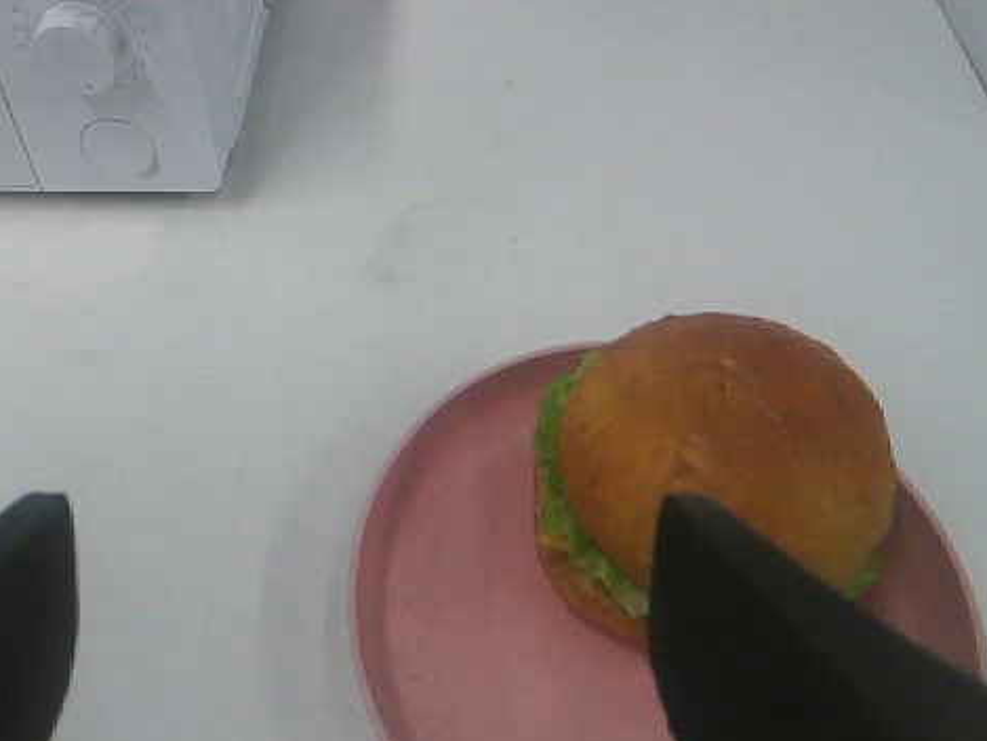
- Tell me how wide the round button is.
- 0.036 m.
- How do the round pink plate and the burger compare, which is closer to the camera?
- The burger.
